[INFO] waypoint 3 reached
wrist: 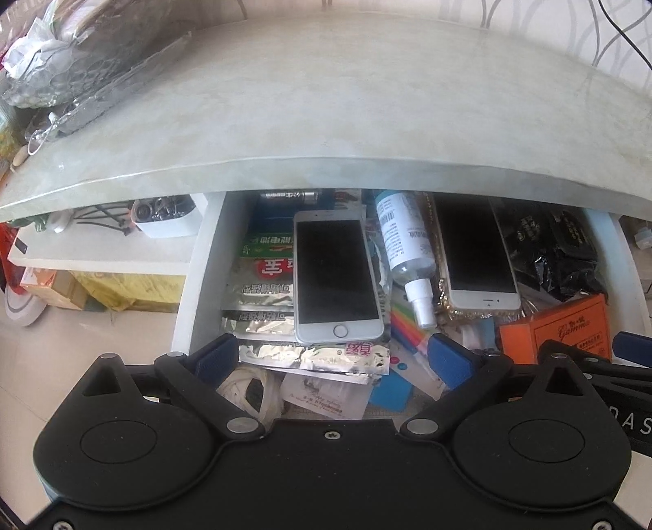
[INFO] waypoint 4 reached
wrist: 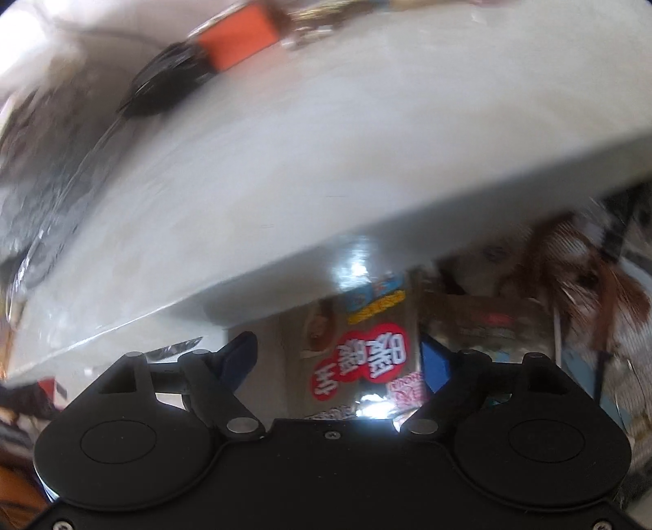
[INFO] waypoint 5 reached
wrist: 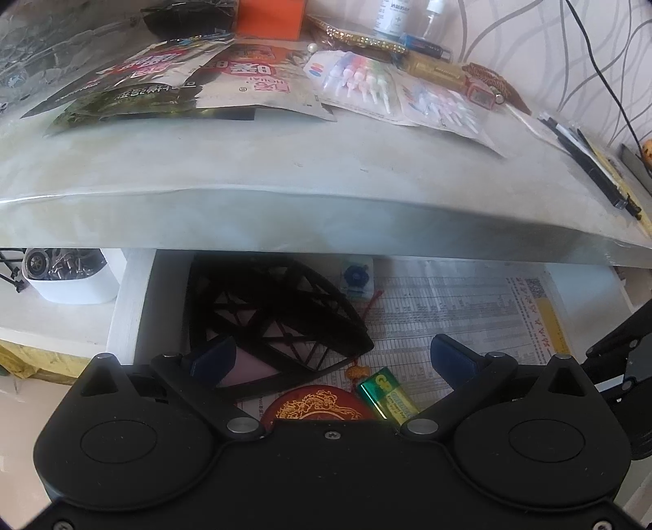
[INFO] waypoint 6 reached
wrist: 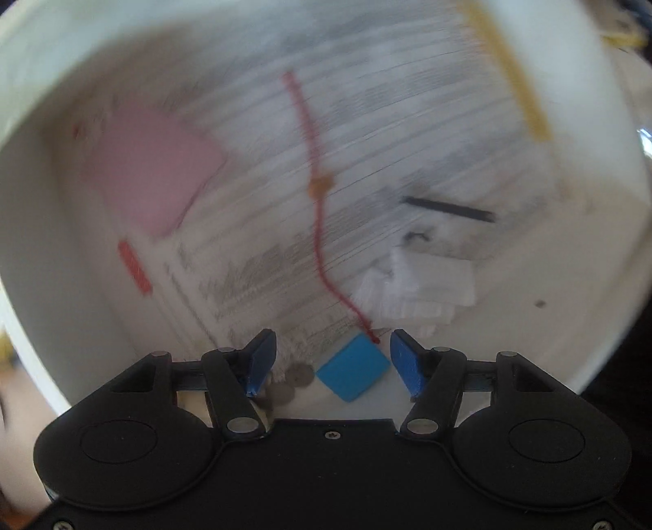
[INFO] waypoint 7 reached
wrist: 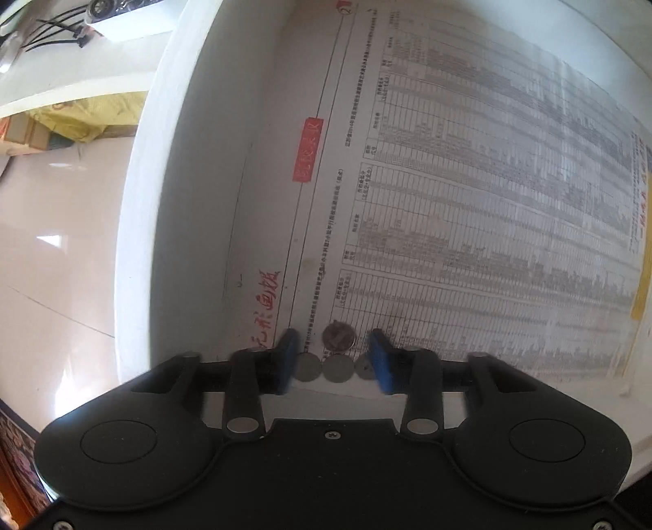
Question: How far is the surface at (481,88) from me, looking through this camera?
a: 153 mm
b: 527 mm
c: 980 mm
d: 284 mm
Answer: a

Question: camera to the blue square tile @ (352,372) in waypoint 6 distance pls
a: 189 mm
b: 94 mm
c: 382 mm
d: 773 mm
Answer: a

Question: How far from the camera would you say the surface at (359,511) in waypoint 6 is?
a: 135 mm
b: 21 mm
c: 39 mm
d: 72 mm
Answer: c

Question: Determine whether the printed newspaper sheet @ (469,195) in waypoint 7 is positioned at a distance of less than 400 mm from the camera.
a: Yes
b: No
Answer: a

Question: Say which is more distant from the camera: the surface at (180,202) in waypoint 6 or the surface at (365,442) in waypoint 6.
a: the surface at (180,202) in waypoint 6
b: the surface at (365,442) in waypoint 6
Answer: a

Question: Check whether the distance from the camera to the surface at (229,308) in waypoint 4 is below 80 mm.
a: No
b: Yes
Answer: a

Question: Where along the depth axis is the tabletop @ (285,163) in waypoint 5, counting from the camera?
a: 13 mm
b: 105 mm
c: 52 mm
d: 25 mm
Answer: b

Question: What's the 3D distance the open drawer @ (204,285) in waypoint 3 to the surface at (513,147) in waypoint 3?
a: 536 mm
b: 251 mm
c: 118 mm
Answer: b

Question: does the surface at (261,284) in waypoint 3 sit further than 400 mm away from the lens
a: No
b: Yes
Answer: a

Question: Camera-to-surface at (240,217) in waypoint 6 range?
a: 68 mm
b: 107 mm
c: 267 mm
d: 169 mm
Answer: d

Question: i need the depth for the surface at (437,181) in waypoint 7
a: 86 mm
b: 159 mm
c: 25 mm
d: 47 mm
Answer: b

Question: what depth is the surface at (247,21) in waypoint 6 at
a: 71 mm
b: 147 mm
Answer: b

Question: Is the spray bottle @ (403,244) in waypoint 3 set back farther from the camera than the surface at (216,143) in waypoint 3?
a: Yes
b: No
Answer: a

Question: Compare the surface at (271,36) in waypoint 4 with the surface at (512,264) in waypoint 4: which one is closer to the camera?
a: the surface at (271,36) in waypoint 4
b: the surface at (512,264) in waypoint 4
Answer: b

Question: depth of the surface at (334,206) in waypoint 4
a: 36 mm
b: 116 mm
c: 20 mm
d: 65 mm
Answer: b

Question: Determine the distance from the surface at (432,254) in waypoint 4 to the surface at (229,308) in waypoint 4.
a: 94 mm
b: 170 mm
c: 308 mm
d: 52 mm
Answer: a

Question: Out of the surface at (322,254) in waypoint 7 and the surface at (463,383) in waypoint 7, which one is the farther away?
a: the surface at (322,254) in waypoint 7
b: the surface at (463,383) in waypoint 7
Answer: a

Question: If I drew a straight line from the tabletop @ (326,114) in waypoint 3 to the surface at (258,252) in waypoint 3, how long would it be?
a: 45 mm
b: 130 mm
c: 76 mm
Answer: b

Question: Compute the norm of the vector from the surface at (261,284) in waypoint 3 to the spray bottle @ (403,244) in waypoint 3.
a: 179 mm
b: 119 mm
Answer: b

